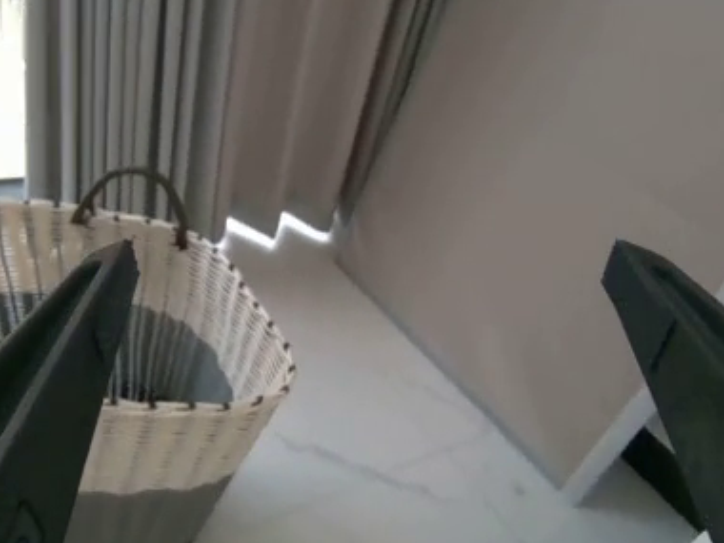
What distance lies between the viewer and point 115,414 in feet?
2.00

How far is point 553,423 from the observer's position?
136.7cm

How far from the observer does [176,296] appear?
92.3 centimetres

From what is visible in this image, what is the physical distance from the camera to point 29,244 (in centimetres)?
87.2

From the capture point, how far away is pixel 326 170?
1799 millimetres

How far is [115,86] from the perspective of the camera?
1.29 metres

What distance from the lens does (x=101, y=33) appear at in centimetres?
122.1

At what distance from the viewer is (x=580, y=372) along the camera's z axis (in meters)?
1.33

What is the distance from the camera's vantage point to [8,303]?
2.943 ft
